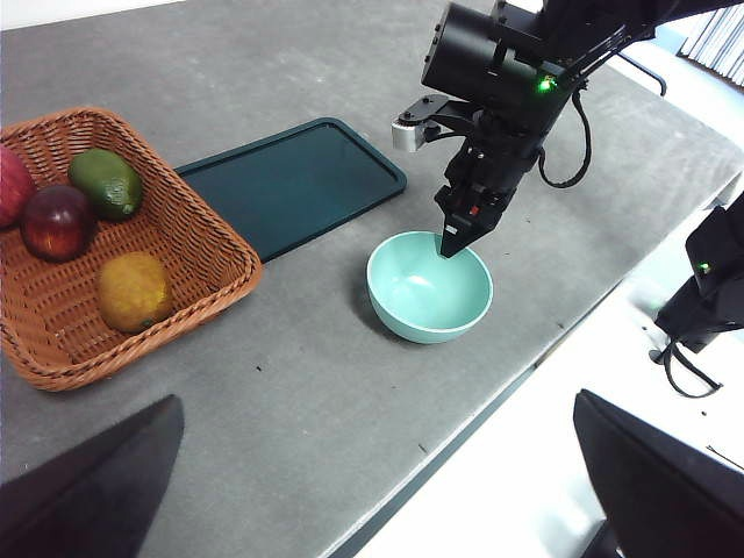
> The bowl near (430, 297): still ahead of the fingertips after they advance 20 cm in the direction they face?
yes
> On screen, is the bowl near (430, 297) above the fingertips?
yes
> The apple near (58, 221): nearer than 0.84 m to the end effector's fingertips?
yes
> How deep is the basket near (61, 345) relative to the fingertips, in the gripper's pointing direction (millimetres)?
around 281 mm
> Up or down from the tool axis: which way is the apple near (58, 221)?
down
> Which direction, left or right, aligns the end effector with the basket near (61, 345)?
left
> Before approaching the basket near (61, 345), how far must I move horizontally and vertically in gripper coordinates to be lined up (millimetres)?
261 mm left / 131 mm down
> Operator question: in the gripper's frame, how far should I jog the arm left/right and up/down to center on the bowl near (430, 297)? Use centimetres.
5 cm right / 14 cm down
